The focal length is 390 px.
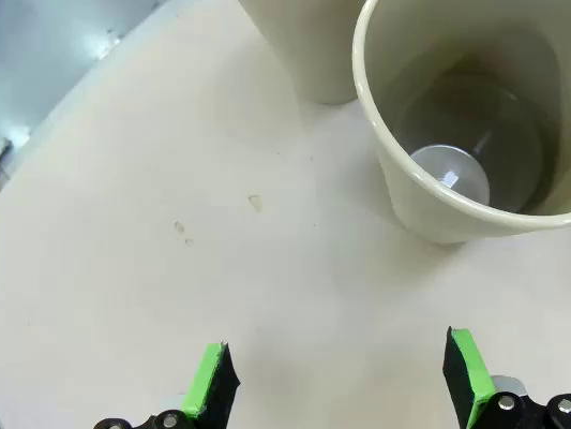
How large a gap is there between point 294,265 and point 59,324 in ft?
0.701

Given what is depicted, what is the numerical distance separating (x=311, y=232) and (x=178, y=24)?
0.731 feet

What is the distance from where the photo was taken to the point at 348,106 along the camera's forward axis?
258 mm

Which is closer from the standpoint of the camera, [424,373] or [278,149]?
[424,373]

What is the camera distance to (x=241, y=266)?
0.839 ft

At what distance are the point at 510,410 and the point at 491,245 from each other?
16.2cm

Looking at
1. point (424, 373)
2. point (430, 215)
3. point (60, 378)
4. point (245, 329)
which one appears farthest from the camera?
point (60, 378)

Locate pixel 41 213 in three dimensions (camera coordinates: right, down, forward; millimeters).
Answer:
(-227, -2, 312)

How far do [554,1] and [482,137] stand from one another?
12.6cm

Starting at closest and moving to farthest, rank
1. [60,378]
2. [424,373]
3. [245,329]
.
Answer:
[424,373] → [245,329] → [60,378]

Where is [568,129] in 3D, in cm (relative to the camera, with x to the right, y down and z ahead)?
(11.3, -3.6, 12.4)

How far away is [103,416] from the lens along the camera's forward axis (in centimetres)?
26.3

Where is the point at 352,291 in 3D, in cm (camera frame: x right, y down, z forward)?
(4.2, 4.8, 23.6)

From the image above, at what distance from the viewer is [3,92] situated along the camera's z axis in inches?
68.08

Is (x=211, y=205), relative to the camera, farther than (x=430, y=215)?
Yes

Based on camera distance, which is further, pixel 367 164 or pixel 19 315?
pixel 19 315

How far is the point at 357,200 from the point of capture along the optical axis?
24.5 centimetres

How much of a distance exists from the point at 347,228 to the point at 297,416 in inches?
5.00

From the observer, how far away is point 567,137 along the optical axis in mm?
128

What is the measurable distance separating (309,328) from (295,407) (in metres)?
0.054

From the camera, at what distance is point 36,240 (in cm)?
30.9

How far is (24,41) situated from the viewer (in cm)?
177.6

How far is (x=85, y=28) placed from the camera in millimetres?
1624
